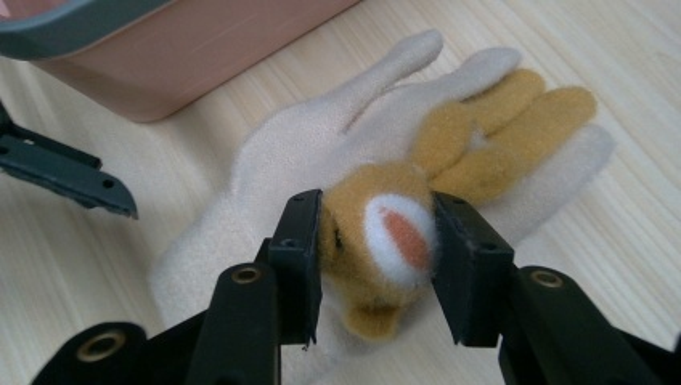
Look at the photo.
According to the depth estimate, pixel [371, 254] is 3.1 inches from the camera.
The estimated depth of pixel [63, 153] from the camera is 4.7 inches.
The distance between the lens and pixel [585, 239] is 7.2 inches.
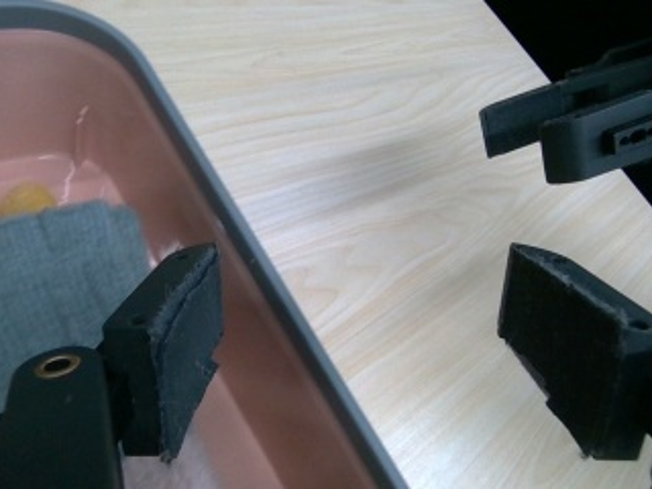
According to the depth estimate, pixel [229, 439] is 8.4 inches from the camera.
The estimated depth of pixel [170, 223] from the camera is 8.2 inches.
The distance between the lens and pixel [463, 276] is 13.2 inches.
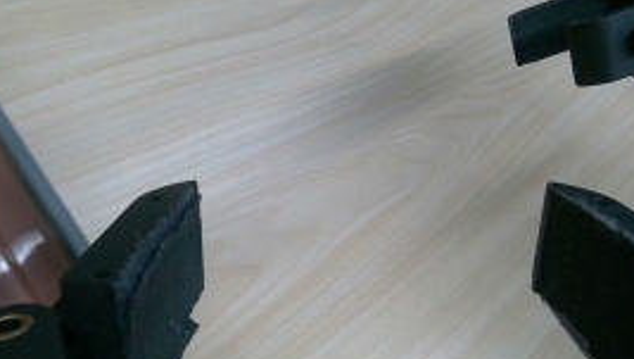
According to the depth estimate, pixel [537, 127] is 15.9 inches from the camera.
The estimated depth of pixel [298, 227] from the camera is 10.9 inches.
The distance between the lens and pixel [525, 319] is 12.2 inches.
